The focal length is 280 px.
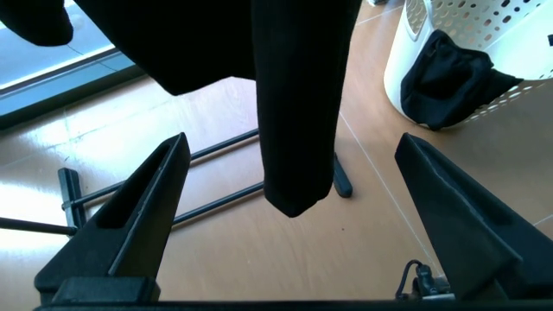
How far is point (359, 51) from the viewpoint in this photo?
101.3cm

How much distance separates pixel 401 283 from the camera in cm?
74.0

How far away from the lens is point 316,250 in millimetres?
781

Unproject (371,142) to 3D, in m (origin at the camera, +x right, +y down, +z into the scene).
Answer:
(0.301, -0.043, 0.896)

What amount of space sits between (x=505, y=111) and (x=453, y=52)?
505 millimetres

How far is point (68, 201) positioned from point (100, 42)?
1.764ft

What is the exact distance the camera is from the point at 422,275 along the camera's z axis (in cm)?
56.8

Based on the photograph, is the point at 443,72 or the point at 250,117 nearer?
the point at 443,72

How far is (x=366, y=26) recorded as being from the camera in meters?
1.05

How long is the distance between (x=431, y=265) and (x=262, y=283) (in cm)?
45.8

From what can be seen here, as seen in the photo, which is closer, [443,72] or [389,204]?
[443,72]

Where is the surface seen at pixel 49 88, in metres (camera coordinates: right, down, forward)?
(-0.754, -0.227, 0.927)

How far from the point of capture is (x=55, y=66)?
94.2 cm

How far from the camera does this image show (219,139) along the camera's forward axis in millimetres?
911

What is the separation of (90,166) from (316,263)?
757mm

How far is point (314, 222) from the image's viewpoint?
2.663 feet

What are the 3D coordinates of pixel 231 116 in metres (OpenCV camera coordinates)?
(-0.149, -0.134, 0.939)

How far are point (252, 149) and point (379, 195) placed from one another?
41.0cm

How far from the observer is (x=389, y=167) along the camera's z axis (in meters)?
0.87

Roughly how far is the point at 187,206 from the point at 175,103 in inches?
14.26
